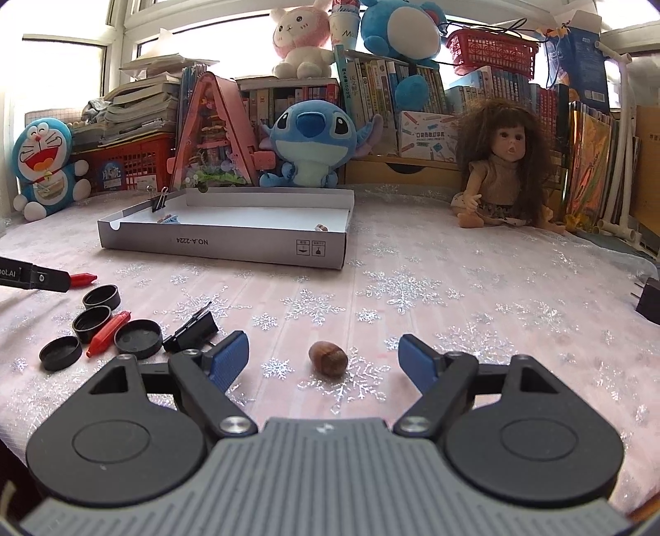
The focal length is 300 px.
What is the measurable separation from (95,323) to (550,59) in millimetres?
930

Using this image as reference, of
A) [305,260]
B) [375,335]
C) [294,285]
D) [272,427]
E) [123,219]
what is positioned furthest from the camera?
[123,219]

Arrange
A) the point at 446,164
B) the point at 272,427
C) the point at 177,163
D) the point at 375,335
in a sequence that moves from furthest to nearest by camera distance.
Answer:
the point at 446,164, the point at 177,163, the point at 375,335, the point at 272,427

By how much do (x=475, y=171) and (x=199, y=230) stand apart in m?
0.444

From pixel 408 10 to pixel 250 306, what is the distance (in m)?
0.674

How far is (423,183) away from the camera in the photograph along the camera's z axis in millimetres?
563

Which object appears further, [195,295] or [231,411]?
[195,295]

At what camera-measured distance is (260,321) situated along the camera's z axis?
0.203 m

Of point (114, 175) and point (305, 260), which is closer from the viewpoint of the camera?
point (305, 260)

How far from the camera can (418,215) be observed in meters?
0.470

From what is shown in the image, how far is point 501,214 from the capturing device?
1.515 ft

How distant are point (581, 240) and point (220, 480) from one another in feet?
1.883

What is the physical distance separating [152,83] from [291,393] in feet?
2.213

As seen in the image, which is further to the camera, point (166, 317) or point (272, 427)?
point (166, 317)

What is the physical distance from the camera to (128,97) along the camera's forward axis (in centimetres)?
51.2

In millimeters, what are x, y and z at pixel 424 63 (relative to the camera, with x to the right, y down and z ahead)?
(223, -449, 565)

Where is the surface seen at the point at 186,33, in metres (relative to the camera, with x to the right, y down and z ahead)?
(-0.421, -0.692, 0.665)

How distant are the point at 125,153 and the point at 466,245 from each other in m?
0.720

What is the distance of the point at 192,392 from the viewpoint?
0.066m

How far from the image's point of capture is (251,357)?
0.559 feet

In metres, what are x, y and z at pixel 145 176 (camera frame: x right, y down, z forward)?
(-0.410, -0.194, 0.594)

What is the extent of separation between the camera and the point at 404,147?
556 mm

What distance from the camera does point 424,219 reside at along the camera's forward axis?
0.446 metres
